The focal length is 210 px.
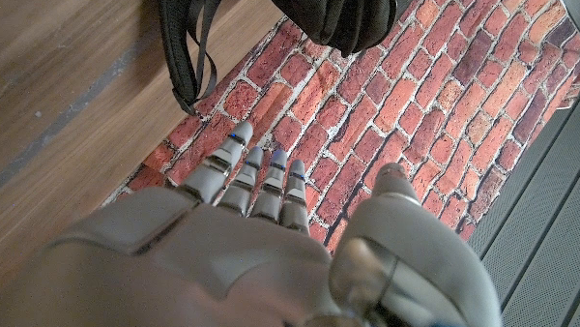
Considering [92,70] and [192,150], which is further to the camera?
[192,150]

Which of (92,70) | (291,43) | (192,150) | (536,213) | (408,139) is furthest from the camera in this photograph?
(536,213)

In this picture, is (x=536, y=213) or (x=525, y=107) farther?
(x=536, y=213)

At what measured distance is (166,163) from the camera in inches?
19.08

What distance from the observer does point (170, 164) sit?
0.48 metres

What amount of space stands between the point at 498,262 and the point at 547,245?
0.725ft

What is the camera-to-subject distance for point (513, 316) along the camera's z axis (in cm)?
99.0

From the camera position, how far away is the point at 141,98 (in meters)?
0.33

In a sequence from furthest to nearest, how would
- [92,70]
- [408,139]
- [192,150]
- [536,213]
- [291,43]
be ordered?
[536,213] > [408,139] > [291,43] > [192,150] > [92,70]

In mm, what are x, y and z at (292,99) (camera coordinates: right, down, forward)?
(7, -153, 557)

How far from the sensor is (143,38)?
25.3cm

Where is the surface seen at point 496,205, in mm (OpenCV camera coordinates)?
(1251, 236, 1280)

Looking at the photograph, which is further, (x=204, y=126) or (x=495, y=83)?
(x=495, y=83)

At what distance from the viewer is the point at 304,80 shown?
0.57 m

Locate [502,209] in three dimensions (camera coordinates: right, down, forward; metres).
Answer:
(1.291, 0.258, 1.284)

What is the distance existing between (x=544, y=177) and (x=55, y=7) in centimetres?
204.2

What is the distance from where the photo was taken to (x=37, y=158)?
9.86 inches

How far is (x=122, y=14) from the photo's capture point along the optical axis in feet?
0.70

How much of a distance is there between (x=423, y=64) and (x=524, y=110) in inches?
15.06

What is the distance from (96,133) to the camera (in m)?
0.30

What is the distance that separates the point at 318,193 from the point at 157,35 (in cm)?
44.0

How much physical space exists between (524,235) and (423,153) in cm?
109.3

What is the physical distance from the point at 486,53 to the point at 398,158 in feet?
1.46
